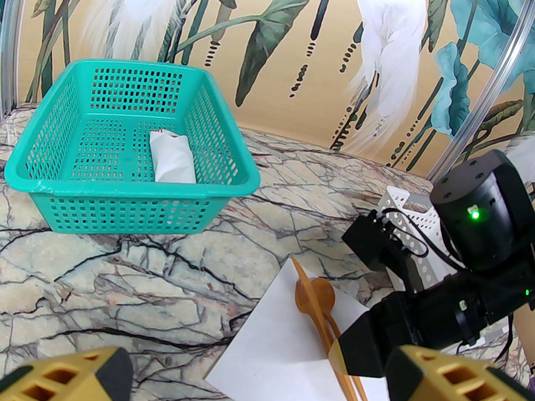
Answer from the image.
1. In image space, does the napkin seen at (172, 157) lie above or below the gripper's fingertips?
Above.
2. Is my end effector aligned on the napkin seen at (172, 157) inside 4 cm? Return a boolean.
False
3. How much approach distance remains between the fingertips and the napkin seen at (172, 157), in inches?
13.5 in.
